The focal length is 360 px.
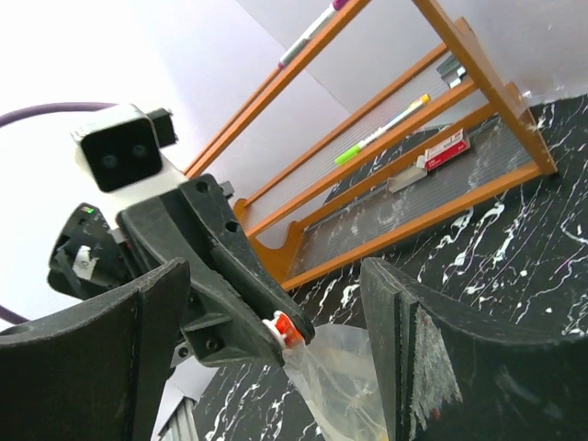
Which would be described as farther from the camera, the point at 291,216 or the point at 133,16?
the point at 291,216

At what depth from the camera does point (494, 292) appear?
0.38 m

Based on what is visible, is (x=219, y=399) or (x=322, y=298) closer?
(x=322, y=298)

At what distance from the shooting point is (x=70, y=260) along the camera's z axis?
10.05 inches

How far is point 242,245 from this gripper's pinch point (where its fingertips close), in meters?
0.05

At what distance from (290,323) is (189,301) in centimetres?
7.5

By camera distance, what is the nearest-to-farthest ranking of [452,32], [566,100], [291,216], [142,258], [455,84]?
[142,258] → [452,32] → [455,84] → [566,100] → [291,216]

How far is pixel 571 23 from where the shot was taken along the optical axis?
1.325ft

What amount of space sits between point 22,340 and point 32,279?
721mm

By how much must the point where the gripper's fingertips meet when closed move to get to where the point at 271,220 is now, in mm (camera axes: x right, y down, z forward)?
(-27, -23, 404)

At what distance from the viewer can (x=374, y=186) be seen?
698 mm

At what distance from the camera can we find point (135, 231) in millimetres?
192

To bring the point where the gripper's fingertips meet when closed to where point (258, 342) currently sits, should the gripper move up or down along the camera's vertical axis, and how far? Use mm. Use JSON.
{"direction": "down", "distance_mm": 34}

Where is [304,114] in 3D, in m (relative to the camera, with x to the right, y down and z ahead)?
(0.022, -0.247, 0.814)

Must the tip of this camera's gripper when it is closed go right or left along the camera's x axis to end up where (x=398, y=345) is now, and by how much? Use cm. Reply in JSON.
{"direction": "right", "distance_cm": 3.8}

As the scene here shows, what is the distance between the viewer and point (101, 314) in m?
0.08

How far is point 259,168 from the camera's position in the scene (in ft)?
2.58

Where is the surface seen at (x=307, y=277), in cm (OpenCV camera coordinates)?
(2.3, 9.7, 65.1)

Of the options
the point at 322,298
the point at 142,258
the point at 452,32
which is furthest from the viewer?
the point at 322,298

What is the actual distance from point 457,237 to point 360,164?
158 millimetres

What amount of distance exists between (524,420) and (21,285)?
2.565 feet

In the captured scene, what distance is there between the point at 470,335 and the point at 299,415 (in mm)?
492

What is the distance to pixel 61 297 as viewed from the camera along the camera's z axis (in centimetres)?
65.9

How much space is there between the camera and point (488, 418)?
0.210 ft

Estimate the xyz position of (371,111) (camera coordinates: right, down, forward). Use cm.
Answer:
(11.2, -16.3, 52.3)

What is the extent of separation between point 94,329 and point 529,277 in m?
0.40

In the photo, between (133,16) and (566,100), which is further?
(133,16)
